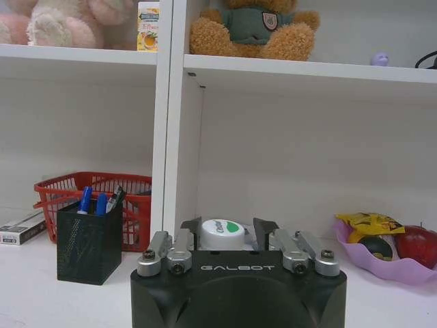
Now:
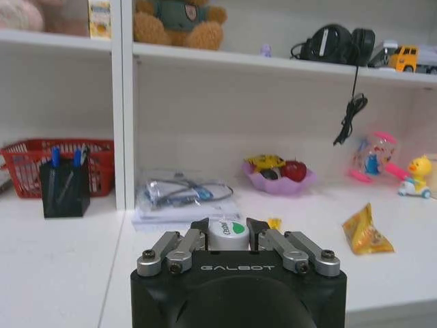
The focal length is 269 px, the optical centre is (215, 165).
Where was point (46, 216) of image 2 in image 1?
[58, 278]
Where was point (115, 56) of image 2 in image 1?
[161, 71]
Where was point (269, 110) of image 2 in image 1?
[376, 149]
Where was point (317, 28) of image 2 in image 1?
out of view
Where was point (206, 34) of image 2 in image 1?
[289, 39]
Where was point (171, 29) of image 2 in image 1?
[242, 43]
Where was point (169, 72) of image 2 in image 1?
[240, 98]
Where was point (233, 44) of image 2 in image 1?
[325, 62]
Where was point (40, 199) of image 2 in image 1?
hidden
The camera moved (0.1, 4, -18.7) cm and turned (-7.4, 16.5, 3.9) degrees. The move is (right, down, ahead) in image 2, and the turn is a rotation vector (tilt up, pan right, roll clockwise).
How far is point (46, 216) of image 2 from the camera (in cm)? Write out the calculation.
Same point in image 1: (58, 278)
Lens distortion: small
With the camera's turn undone = (58, 278) rotated by (7.4, -16.5, -3.9) degrees = (-48, 276)
Disparity in x = -48 - 46 = -94 px
Pixels from centre = -48 - 215 = -263 px
Depth = (focal length * move right - pixels from centre * move ahead) / disparity = (269 * 0.1 - (-263) * (-18.7)) / (-94) = (26.9 - 4918.1) / (-94) = -4891.2 / (-94) = 52.0 cm
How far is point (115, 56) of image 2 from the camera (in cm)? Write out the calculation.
Same point in image 1: (161, 71)
Lens distortion: small
With the camera's turn undone = (161, 71) rotated by (7.4, -16.5, -3.9) degrees = (57, 23)
Disparity in x = 57 - 115 = -58 px
Pixels from centre = 57 - 215 = -158 px
Depth = (focal length * move right - pixels from centre * move ahead) / disparity = (269 * 0.1 - (-158) * (-18.7)) / (-58) = (26.9 - 2954.6) / (-58) = -2927.7 / (-58) = 50.5 cm
